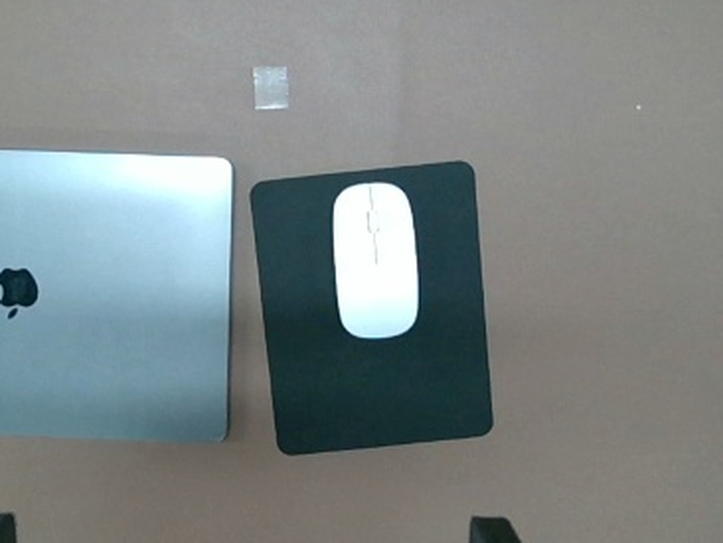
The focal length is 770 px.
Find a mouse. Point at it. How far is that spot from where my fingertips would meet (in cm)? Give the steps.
Where the fingertips would meet: pixel (244, 534), depth ≈ 16.4 cm
Mouse: pixel (376, 251), depth ≈ 55.9 cm
Ahead = object depth - fingertip depth = 55.9 - 16.4 = 39.5 cm
Right of the fingertips ≈ 7.1 cm
Down from the fingertips ≈ -5.8 cm
Distance = √(ahead² + right² + down²) = √(39.5² + 7.1² + (-5.8)²) = 40.5 cm
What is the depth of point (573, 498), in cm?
58.2
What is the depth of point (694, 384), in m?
0.57
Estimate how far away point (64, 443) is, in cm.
57.8
